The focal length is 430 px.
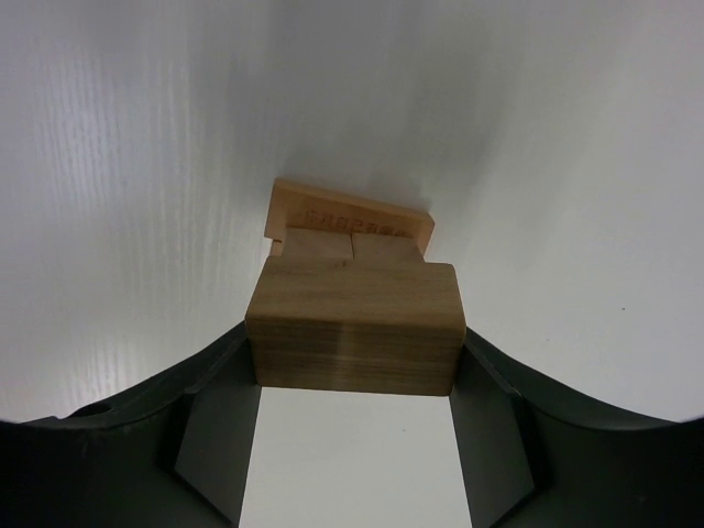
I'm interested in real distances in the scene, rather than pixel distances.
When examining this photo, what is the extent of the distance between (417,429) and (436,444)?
0.02 m

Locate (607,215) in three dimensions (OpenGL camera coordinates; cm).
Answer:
(12.5, 2.7, -21.7)

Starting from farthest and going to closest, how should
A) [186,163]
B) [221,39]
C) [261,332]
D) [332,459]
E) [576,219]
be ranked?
[332,459], [576,219], [186,163], [221,39], [261,332]

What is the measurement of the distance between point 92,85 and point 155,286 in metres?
0.09

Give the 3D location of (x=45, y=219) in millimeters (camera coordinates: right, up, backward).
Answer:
(-145, 23, -198)

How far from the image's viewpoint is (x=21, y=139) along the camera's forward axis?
18.1cm

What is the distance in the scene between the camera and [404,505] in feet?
1.03

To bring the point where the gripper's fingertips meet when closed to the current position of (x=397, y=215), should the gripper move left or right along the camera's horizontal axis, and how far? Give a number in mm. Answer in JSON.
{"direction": "right", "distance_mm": 20}

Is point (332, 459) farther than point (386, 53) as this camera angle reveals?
Yes

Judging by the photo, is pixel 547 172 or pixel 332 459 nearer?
pixel 547 172

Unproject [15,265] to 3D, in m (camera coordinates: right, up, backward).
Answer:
(-0.166, 0.002, -0.207)

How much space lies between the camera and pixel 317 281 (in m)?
0.13

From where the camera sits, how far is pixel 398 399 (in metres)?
0.27

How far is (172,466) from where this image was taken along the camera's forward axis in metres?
0.07

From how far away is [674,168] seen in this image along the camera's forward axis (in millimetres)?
208

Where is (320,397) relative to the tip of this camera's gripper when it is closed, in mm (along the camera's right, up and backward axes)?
(-21, -55, -111)

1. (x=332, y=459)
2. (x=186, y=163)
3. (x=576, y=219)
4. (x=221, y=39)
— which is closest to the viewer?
(x=221, y=39)

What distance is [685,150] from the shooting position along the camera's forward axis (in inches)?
8.06

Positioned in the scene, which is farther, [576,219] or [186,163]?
[576,219]

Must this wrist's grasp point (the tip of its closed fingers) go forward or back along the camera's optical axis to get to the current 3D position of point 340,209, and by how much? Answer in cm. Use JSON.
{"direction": "forward", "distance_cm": 4.4}

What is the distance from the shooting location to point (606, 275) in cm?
23.4

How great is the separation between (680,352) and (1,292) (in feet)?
1.25

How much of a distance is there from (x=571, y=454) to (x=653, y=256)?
0.22 m

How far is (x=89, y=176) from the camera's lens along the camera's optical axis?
0.19m

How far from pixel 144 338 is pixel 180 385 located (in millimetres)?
164

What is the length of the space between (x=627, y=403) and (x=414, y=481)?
15.2 cm

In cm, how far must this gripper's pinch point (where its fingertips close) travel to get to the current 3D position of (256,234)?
8.5
